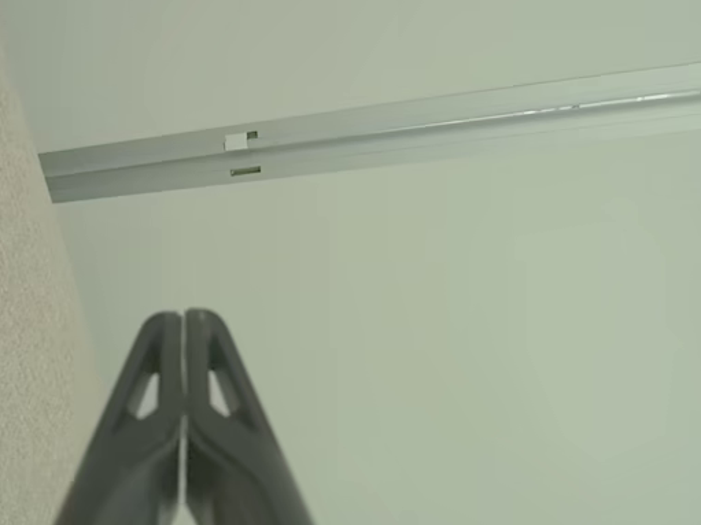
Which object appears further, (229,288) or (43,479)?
(229,288)

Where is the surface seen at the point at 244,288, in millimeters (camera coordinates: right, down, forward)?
(-133, 32, 849)

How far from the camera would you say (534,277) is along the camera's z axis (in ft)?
2.874

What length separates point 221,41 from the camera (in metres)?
0.691

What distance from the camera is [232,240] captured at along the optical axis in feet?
2.673

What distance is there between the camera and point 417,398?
95.1 centimetres

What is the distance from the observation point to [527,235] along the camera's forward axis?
847 millimetres

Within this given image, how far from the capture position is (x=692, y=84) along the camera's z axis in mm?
793

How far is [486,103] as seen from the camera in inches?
30.15

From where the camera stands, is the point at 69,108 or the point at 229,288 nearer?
the point at 69,108

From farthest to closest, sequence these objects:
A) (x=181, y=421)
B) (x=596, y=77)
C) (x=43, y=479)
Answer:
(x=596, y=77) → (x=43, y=479) → (x=181, y=421)

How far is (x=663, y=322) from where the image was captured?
931 mm

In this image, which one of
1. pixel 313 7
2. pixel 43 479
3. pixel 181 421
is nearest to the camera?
pixel 181 421

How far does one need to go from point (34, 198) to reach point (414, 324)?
60.4 cm

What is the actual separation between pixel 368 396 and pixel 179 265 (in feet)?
1.060

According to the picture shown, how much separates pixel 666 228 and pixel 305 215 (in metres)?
0.403

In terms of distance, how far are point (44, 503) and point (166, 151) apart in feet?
1.630

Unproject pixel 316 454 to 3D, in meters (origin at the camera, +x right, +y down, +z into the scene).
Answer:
(-0.049, 0.283, 0.995)

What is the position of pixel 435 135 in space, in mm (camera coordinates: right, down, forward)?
(86, -139, 778)

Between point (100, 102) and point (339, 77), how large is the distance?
25.8 cm

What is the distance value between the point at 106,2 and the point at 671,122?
0.603m

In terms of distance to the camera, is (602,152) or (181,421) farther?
(602,152)

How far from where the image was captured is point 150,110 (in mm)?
714
